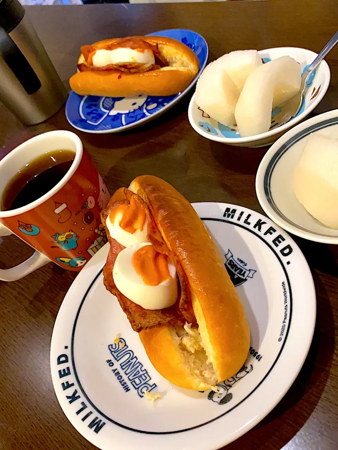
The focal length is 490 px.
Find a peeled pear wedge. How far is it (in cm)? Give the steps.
Position in the image: (266, 94)
Opposite edges: (239, 133), (292, 58)
Size in the image = √((292 - 239)² + (133 - 58)²) = 92 px
True size ≈ 7.7 cm
Depth = focal length · true size / size in the image = 490 · 7.7 / 92 = 41.0 cm
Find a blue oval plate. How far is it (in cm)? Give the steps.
Position in the image: (130, 106)
Opposite edges: (78, 129), (206, 51)
Size in the image = √((206 - 78)² + (129 - 51)²) = 150 px
True size ≈ 16.9 cm
Depth = focal length · true size / size in the image = 490 · 16.9 / 150 = 55.2 cm
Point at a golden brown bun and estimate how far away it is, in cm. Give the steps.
Position in the image: (202, 288)
Opposite edges: (163, 180), (213, 384)
Size in the image = √((213 - 163)² + (384 - 180)²) = 210 px
True size ≈ 13.8 cm
Depth = focal length · true size / size in the image = 490 · 13.8 / 210 = 32.2 cm
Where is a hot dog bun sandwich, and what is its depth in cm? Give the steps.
Position in the image: (173, 284)
Opposite edges: (130, 184), (217, 382)
Size in the image = √((217 - 130)² + (382 - 184)²) = 216 px
True size ≈ 14.5 cm
Depth = focal length · true size / size in the image = 490 · 14.5 / 216 = 32.9 cm
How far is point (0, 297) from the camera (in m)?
0.43
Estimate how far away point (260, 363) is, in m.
0.32
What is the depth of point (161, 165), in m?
0.48
